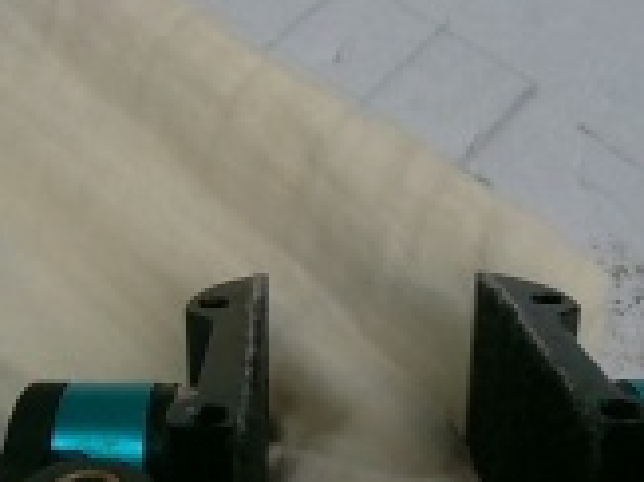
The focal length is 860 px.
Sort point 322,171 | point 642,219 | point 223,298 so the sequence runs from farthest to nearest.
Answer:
point 642,219
point 322,171
point 223,298

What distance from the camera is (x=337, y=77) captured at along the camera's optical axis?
150 mm

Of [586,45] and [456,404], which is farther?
[586,45]

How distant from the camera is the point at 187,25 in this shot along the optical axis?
13.1cm

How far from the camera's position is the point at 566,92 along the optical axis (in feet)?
0.505

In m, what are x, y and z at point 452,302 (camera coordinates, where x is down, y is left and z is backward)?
(0.008, -0.016, -0.105)

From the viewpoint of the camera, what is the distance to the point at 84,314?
10.2 cm

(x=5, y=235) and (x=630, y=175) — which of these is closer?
(x=5, y=235)

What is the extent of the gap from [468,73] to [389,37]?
0.61 inches

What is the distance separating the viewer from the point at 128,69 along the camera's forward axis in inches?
4.95

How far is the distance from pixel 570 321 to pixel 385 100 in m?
0.069

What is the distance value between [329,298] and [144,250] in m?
0.024

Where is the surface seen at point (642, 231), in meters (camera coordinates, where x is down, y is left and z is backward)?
(-0.001, -0.050, -0.139)

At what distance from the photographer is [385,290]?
10.6 centimetres

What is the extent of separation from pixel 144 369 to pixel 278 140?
0.123 ft

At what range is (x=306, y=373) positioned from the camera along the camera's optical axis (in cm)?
10.0

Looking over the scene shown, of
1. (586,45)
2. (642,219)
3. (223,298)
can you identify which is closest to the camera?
(223,298)

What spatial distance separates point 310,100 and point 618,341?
2.22 inches

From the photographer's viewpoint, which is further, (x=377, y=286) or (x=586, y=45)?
(x=586, y=45)

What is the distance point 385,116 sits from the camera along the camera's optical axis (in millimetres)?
145

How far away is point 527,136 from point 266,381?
7.4 centimetres

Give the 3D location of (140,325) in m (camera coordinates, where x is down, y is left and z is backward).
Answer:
(0.010, 0.022, -0.101)

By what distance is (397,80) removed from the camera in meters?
0.151
